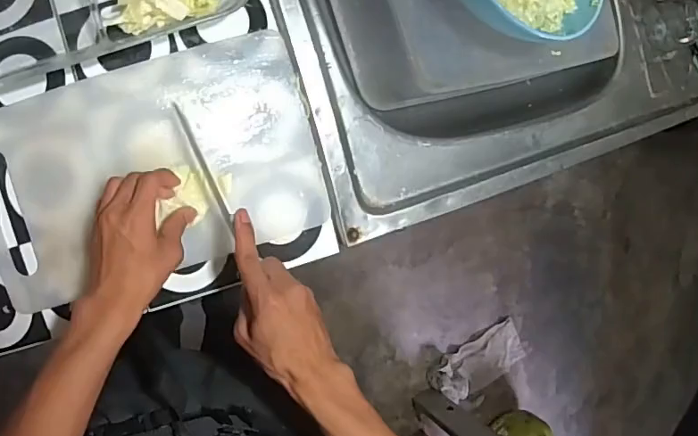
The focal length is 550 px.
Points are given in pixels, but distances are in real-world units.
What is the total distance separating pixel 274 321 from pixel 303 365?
0.044 metres

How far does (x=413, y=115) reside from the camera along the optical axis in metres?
0.660

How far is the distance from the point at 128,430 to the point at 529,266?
1458 millimetres

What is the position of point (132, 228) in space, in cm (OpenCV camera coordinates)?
(-17.0, 0.8, 41.0)

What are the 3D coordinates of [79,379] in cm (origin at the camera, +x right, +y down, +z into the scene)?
(-19.4, 12.1, 35.8)

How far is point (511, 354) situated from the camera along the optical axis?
1687 mm

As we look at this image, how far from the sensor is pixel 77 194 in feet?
1.483

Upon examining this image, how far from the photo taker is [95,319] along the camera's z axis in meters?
0.389

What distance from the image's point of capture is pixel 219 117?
496mm

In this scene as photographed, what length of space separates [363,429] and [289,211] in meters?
0.224

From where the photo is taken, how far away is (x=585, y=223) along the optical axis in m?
1.719

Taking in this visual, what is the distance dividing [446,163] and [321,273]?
0.873 meters

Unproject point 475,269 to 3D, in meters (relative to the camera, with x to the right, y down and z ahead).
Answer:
(0.380, 0.146, 1.598)

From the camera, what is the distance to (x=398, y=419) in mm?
1529

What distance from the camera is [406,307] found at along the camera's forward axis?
4.947ft

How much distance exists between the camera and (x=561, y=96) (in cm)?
73.5
